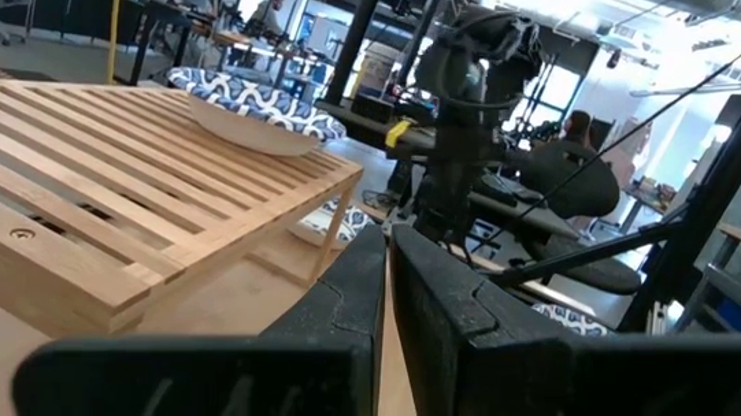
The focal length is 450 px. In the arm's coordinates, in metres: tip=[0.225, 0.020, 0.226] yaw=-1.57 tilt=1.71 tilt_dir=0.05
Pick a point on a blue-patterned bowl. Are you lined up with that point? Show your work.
Blue-patterned bowl: at (237, 107)
Where the gripper would land if it went straight down: below the picture
Error right in the picture ≈ -0.105 m
Error up in the picture ≈ 0.273 m
Picture right, in the arm's axes = (cos(yaw), sin(yaw)) = (cos(-1.57), sin(-1.57)) = (0.001, -1.000)
Picture up, in the arm's axes = (-sin(yaw), cos(yaw)) = (1.000, 0.001)
Move = error right · picture right + error up · picture up = -0.105 · (0.001, -1.000) + 0.273 · (1.000, 0.001) = (0.273, 0.105) m
New position = tip + move = (0.225, 0.020) + (0.273, 0.105) = (0.498, 0.125) m
Length of the move = √(0.273² + 0.105²) = 0.292 m
Lined up (within 0.02 m)? 0.292 ≥ 0.02, so no
